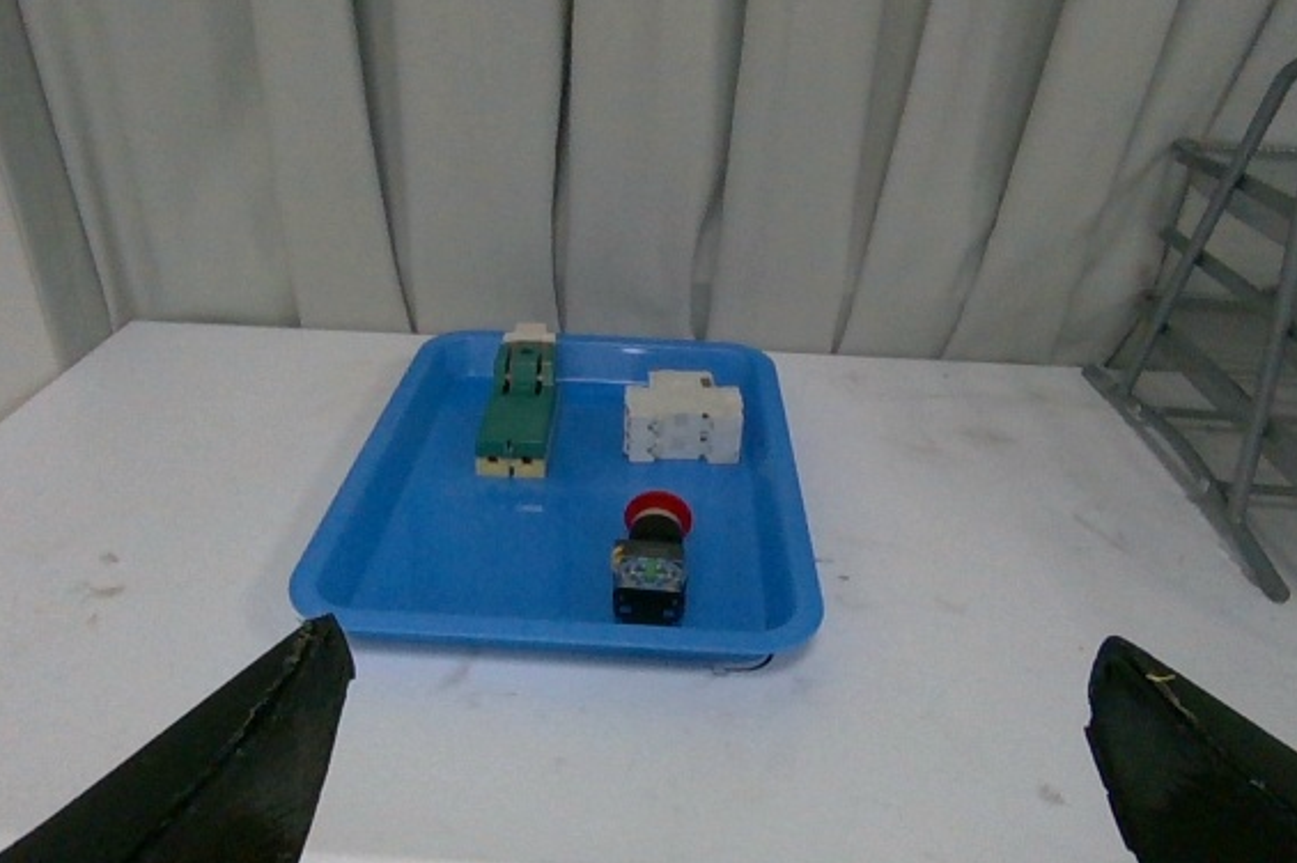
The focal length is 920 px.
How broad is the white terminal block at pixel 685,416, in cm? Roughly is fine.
7 centimetres
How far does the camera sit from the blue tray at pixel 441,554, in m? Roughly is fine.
0.52 metres
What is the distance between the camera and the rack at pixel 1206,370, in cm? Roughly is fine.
61 centimetres
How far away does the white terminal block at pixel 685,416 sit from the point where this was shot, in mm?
588 millimetres
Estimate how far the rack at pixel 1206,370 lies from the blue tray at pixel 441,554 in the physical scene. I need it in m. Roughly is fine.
0.51 metres
